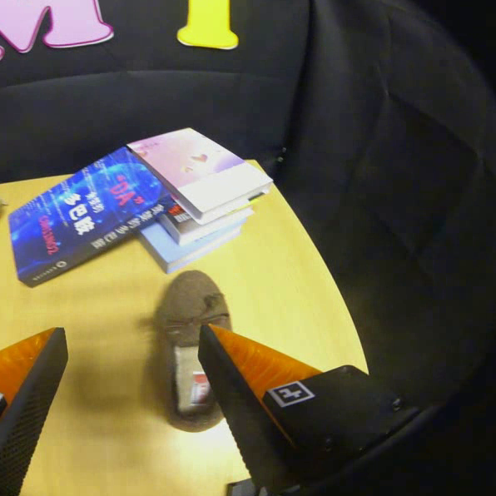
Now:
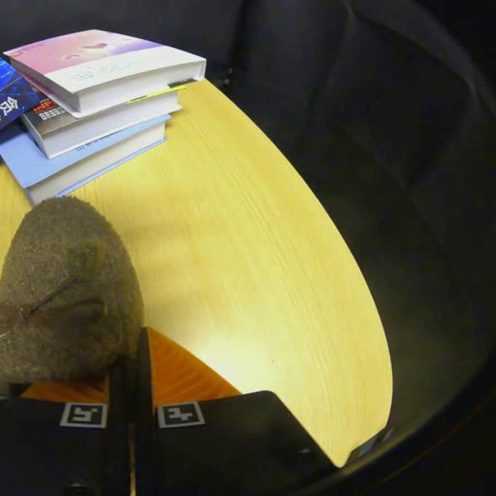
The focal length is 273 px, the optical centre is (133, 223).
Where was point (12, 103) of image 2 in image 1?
[160, 208]
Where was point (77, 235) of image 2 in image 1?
[209, 293]
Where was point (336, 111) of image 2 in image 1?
[364, 192]
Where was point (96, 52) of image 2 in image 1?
[203, 167]
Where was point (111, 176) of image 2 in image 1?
[211, 256]
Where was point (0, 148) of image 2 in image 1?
[143, 231]
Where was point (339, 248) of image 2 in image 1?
[337, 303]
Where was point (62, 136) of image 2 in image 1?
[190, 234]
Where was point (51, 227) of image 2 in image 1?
[196, 289]
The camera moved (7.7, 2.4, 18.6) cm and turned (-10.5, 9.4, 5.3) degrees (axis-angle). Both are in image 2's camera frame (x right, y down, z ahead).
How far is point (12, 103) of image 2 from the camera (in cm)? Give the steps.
Match in image 1: (160, 208)
Lens distortion: too large to triangulate
Depth ≈ 20.6 cm
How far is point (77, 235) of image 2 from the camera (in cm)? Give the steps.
Match in image 1: (209, 293)
Lens distortion: too large to triangulate
Depth ≈ 15.3 cm
